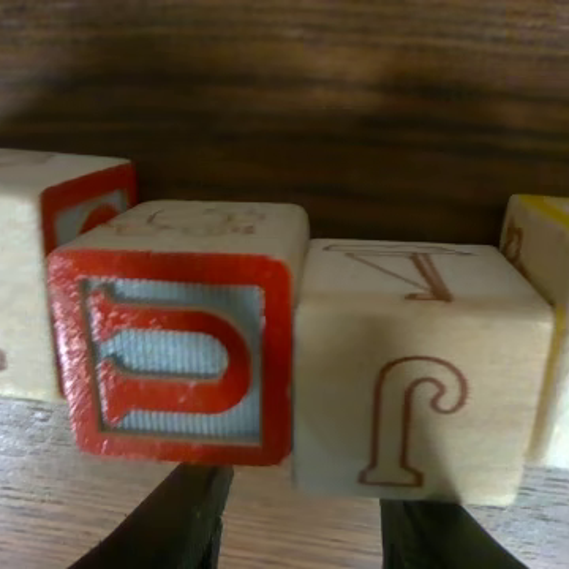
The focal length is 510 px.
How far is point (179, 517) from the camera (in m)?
0.067
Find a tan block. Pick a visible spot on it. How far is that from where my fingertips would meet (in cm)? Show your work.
Where the fingertips would meet: pixel (297, 471), depth ≈ 9.5 cm
Tan block: pixel (424, 321), depth ≈ 5.9 cm
Forward = object depth − fingertip depth = 5.9 − 9.5 = -3.6 cm
Right of the fingertips ≈ 1.5 cm
Down from the fingertips ≈ -3.0 cm
Distance = √(forward² + right² + down²) = √((-3.6)² + 1.5² + (-3.0)²) = 4.9 cm
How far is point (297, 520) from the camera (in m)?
0.113
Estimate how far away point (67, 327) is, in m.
0.063
